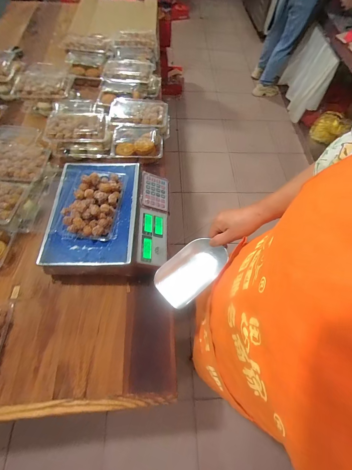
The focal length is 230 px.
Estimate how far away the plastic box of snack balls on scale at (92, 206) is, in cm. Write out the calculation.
Opposite edges: (92, 172), (92, 240)
Physical size ≈ 18.0 cm
Apparent size = 240 - 172 = 68 px
Depth = focal length * physical size / apparent size = 230 * 18.0 / 68 = 60.9 cm
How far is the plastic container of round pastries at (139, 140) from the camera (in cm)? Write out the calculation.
Opposite edges: (112, 141), (163, 143)
Physical size ≈ 18.5 cm
Apparent size = sqrt((163 - 112)^2 + (143 - 141)^2) = 51 px
Depth = focal length * physical size / apparent size = 230 * 18.5 / 51 = 83.4 cm
